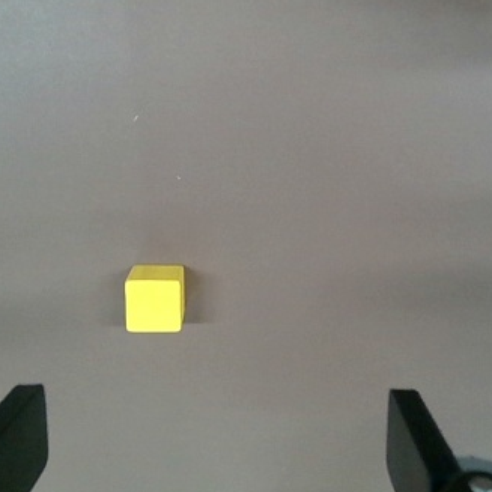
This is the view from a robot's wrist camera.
1. Quick check: width of the block? A rough figure will do.
5 centimeters
2. Find the distance between the block and the camera. A rough figure will do.
53 centimeters
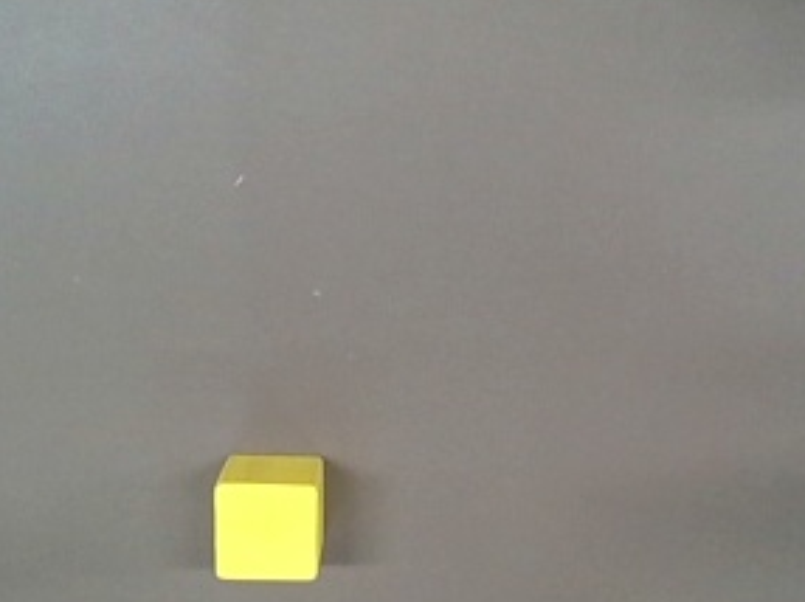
3. Find the distance between the block and the camera. A rough figure will do.
53 centimeters
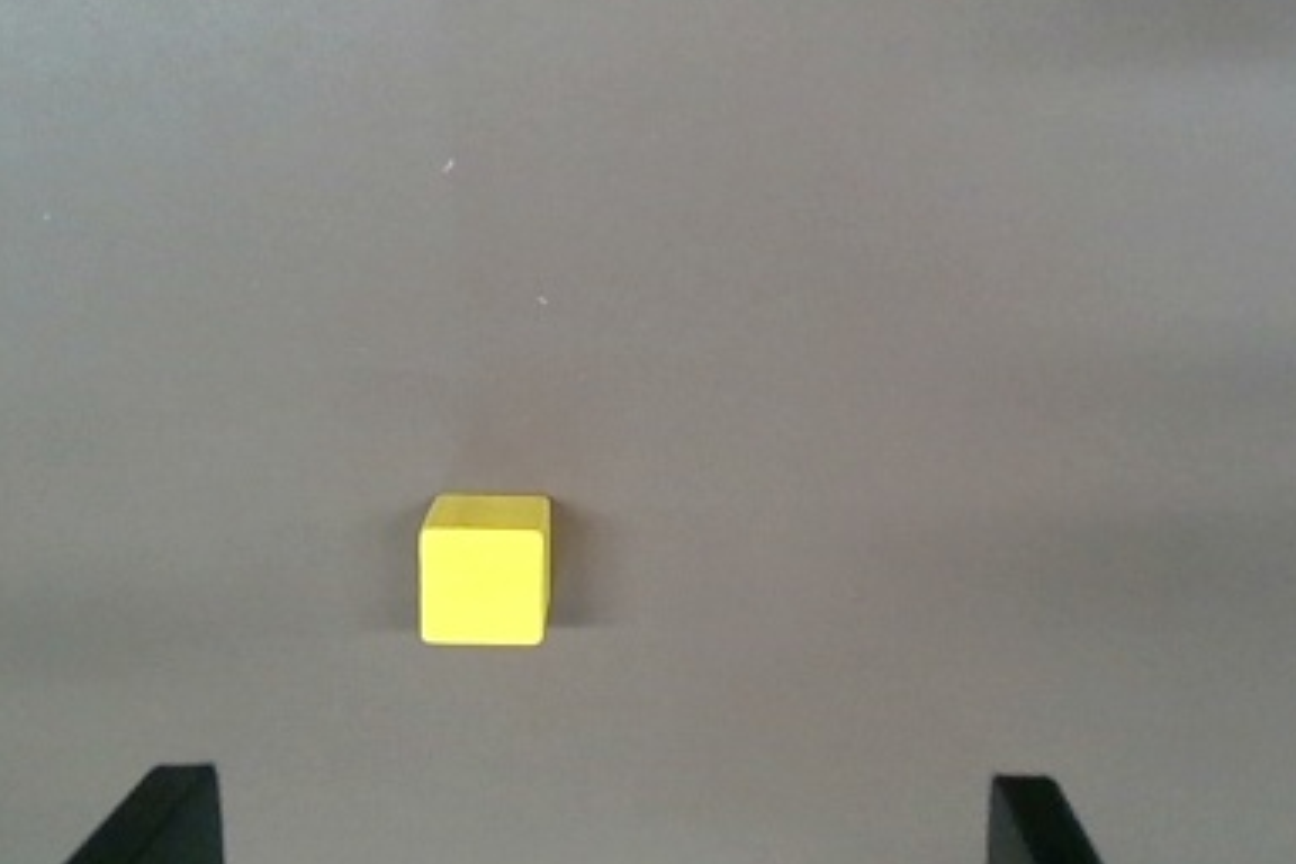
4. Find the distance between the block and the camera. A rough figure will do.
53 centimeters
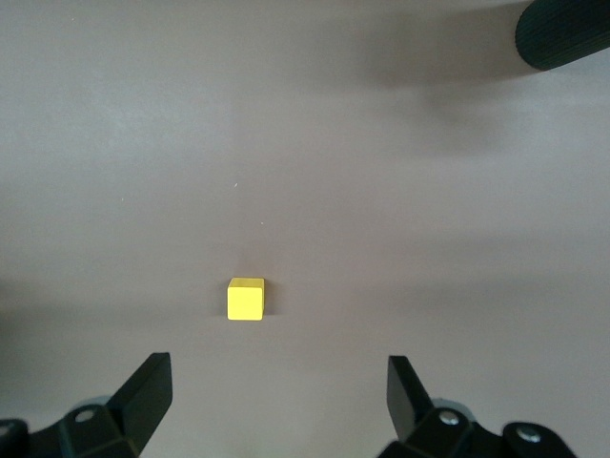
5. Find the distance between the block and the camera. A rough figure will do.
53 centimeters
